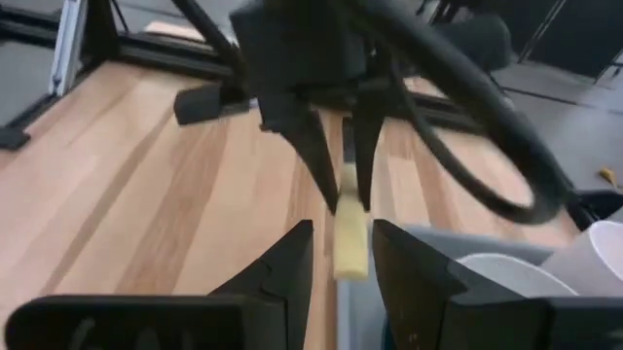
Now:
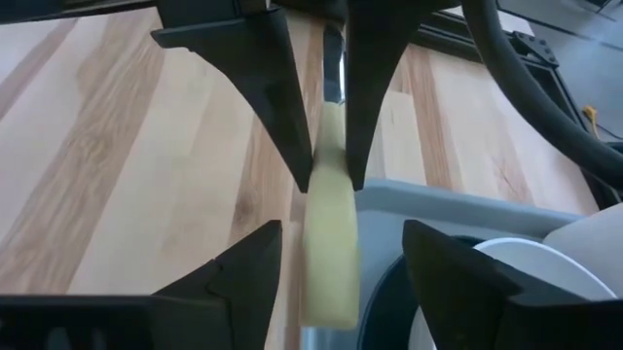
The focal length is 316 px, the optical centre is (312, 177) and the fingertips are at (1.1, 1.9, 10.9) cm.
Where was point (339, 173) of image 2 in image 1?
[354, 202]
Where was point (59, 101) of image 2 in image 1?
[158, 176]
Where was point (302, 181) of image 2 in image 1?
[332, 206]
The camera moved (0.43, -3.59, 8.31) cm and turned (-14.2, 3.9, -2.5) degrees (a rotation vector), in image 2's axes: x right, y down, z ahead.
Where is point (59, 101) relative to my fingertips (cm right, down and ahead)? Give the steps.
In image 1: (158, 176)
Lens distortion: small
Corrected for the turn = (158, 176) rotated by (14.2, -3.9, 2.5) degrees = (126, 87)
Shift in x = 126 - 59 = 67 px
Pixels from centre = 126 - 312 = -186 px
Depth = (focal length × move right - pixels from centre × move ahead) / shift = (316 × 0.43 - (-186) × 8.31) / 67 = (135.88 - (-1545.66)) / 67 = 1681.54 / 67 = 25.1 cm
Right of the camera ≈ -20.3 cm
Down from the camera ≈ -6.1 cm
From the fingertips = (right, down, depth) - fingertips = (-20.3, -6.1, 25.1) - (1.1, 1.9, 10.9) = (-21.4, -8.0, 14.2) cm
Would the fingertips close on that exact spot? no
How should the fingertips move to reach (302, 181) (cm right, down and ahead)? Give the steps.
In image 1: (332, 206)
Lens distortion: small
Corrected for the turn = (332, 206) rotated by (14.2, -3.9, 2.5) degrees = (311, 128)
Shift in y = 128 - 181 = -53 px
Pixels from centre = 128 - 177 = -49 px
Depth = (focal length × move down - pixels from centre × move ahead) / shift = (316 × (-3.59) - (-49) × 8.31) / (-53) = (-1134.44 - (-407.19)) / (-53) = -727.25 / (-53) = 13.7 cm
Right of the camera = (x - centre x) × depth / focal length = (302 - 312) × 13.7 / 316 = -0.4 cm
Down from the camera = (y - centre y) × depth / focal length = (181 - 177) × 13.7 / 316 = 0.2 cm
From the fingertips = (right, down, depth) - fingertips = (-0.4, 0.2, 13.7) - (1.1, 1.9, 10.9) = (-1.5, -1.7, 2.8) cm
Would the fingertips close on that exact spot? no
